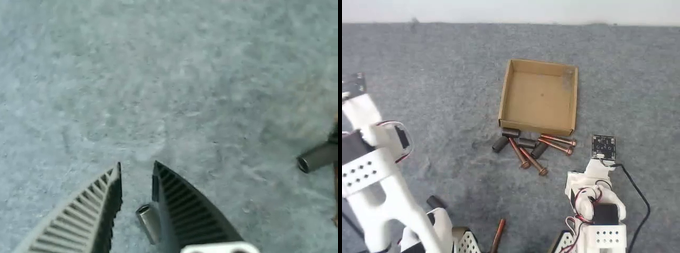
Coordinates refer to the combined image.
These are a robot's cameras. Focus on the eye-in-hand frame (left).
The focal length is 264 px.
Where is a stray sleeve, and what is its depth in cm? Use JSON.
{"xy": [149, 220], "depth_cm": 24.8}
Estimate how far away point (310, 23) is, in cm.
22.2
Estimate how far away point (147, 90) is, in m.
0.234
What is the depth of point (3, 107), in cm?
24.2
